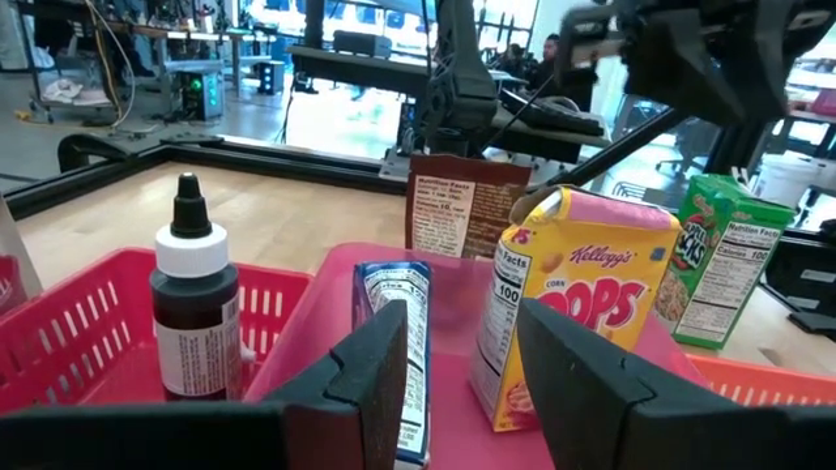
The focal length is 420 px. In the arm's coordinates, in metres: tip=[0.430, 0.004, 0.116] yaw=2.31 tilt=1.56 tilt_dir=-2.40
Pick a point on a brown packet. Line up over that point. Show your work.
Brown packet: pixel (465, 191)
Going straight down, the gripper lands at: (434, 445)
Gap right in the picture ≈ 0.021 m
Gap up in the picture ≈ 0.184 m
Picture right, in the arm's axes = (cos(yaw), sin(yaw)) = (cos(2.31), sin(2.31)) = (-0.674, 0.739)
Picture up, in the arm's axes = (-sin(yaw), cos(yaw)) = (-0.739, -0.674)
Move = gap right · picture right + gap up · picture up = 0.021 · (-0.674, 0.739) + 0.184 · (-0.739, -0.674) = (-0.150, -0.108) m
New position = tip + move = (0.430, 0.004) + (-0.150, -0.108) = (0.280, -0.104) m
Length of the move = √((-0.150)² + (-0.108)²) = 0.185 m
Lined up already (within 0.02 m)? 0.185 ≥ 0.02, so no
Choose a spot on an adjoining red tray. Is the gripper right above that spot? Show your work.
Adjoining red tray: pixel (465, 445)
Going straight down, the gripper lands at: (434, 445)
Gap right in the picture ≈ 0.028 m
Gap up in the picture ≈ 0.069 m
Picture right, in the arm's axes = (cos(yaw), sin(yaw)) = (cos(2.31), sin(2.31)) = (-0.674, 0.739)
Picture up, in the arm's axes = (-sin(yaw), cos(yaw)) = (-0.739, -0.674)
Move = gap right · picture right + gap up · picture up = 0.028 · (-0.674, 0.739) + 0.069 · (-0.739, -0.674) = (-0.070, -0.026) m
New position = tip + move = (0.430, 0.004) + (-0.070, -0.026) = (0.360, -0.022) m
Length of the move = √((-0.070)² + (-0.026)²) = 0.075 m
Lined up (within 0.02 m)? 0.075 ≥ 0.02, so no
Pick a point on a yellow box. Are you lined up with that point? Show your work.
Yellow box: pixel (584, 247)
Going straight down, the gripper lands at: (434, 445)
Gap right in the picture ≈ 0.064 m
Gap up in the picture ≈ 0.082 m
Picture right, in the arm's axes = (cos(yaw), sin(yaw)) = (cos(2.31), sin(2.31)) = (-0.674, 0.739)
Picture up, in the arm's axes = (-sin(yaw), cos(yaw)) = (-0.739, -0.674)
Move = gap right · picture right + gap up · picture up = 0.064 · (-0.674, 0.739) + 0.082 · (-0.739, -0.674) = (-0.104, -0.008) m
New position = tip + move = (0.430, 0.004) + (-0.104, -0.008) = (0.326, -0.004) m
Length of the move = √((-0.104)² + (-0.008)²) = 0.104 m
Lined up (within 0.02 m)? 0.104 ≥ 0.02, so no
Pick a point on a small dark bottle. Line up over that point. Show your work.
Small dark bottle: pixel (196, 274)
Going straight down, the gripper lands at: (434, 445)
Gap right in the picture ≈ -0.099 m
Gap up in the picture ≈ 0.059 m
Picture right, in the arm's axes = (cos(yaw), sin(yaw)) = (cos(2.31), sin(2.31)) = (-0.674, 0.739)
Picture up, in the arm's axes = (-sin(yaw), cos(yaw)) = (-0.739, -0.674)
Move = gap right · picture right + gap up · picture up = -0.099 · (-0.674, 0.739) + 0.059 · (-0.739, -0.674) = (0.023, -0.113) m
New position = tip + move = (0.430, 0.004) + (0.023, -0.113) = (0.453, -0.109) m
Length of the move = √(0.023² + (-0.113)²) = 0.115 m
Lined up already (within 0.02 m)? 0.115 ≥ 0.02, so no
